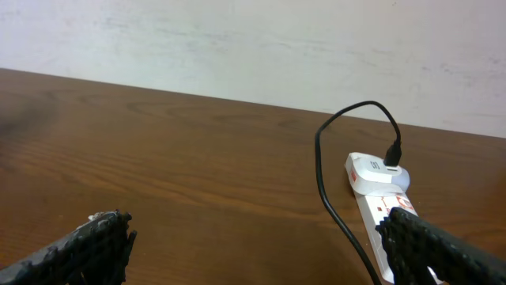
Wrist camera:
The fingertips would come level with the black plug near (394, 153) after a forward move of 226mm.
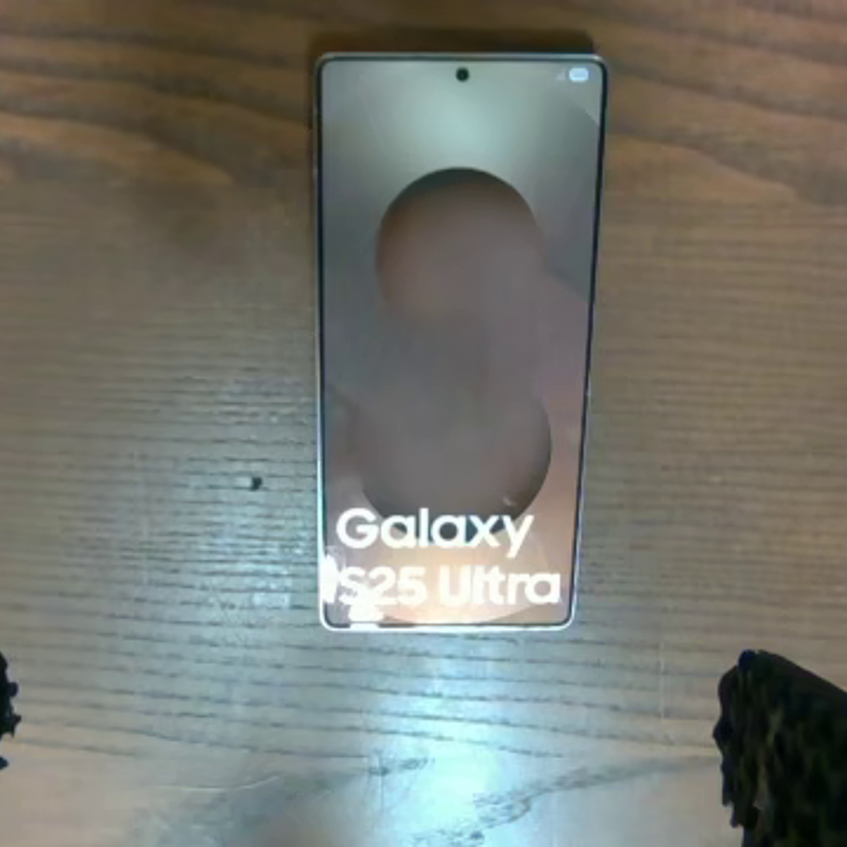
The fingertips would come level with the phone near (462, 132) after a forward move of 142mm.
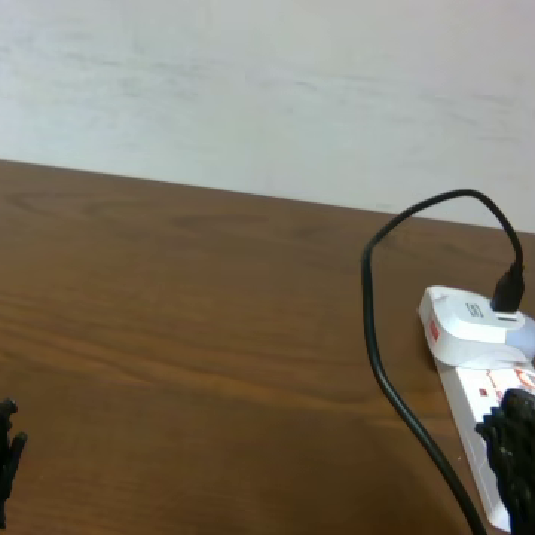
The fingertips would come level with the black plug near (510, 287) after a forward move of 226mm.
